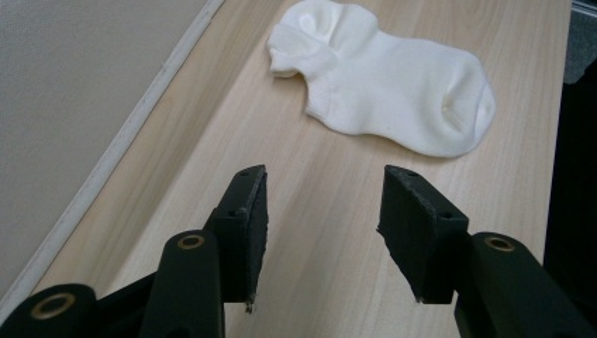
For point 173,224 and point 523,65, which is farther from the camera? Reply in plain English. -> Point 523,65 sits farther back.
For point 331,299 and point 142,106, which is farther from the camera? Reply in plain English. -> Point 142,106 sits farther back.
distance camera point 480,169
Reply in plain English. -> Close to 183 mm.
Estimate the camera's range to point 278,121. Reply in plain English. -> It's 190 mm away.
From point 278,121, how far is point 173,224? Reply in plain English. -> Roughly 85 mm.
